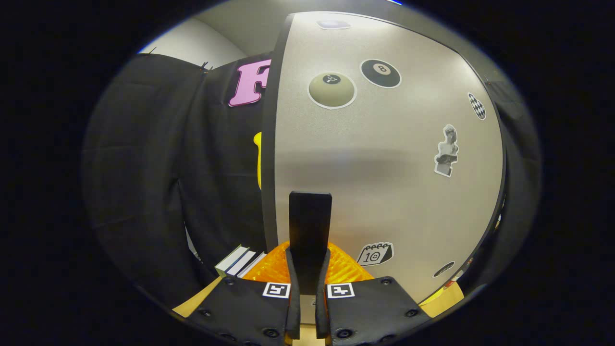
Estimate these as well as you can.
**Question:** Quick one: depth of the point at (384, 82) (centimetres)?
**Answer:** 11.7 cm

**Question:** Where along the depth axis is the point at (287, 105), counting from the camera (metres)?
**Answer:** 0.132 m

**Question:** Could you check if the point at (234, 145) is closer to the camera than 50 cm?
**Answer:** No

